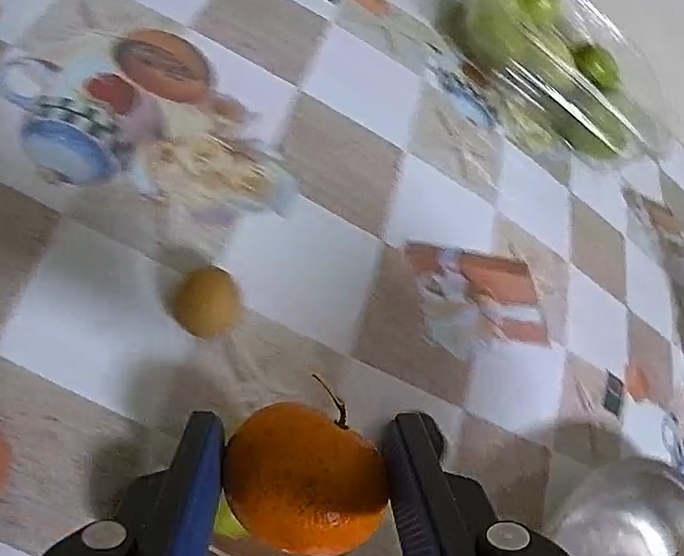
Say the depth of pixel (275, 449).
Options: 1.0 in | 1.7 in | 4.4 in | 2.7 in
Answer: 4.4 in
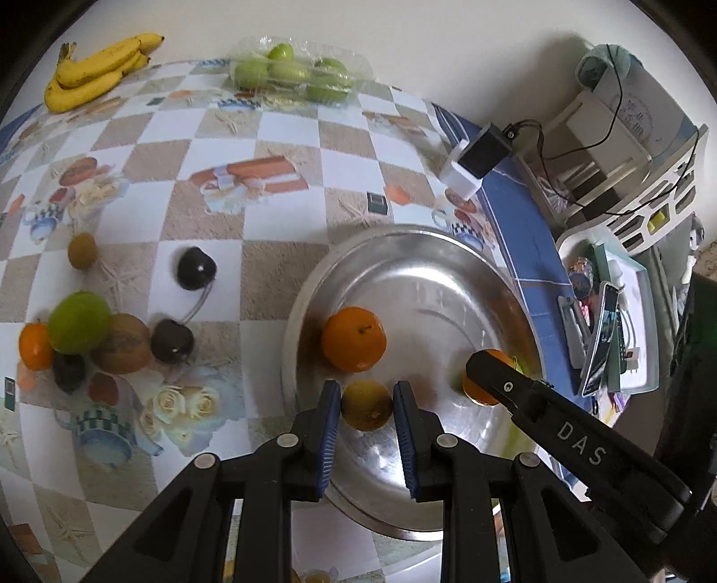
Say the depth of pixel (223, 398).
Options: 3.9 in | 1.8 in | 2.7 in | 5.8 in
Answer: 5.8 in
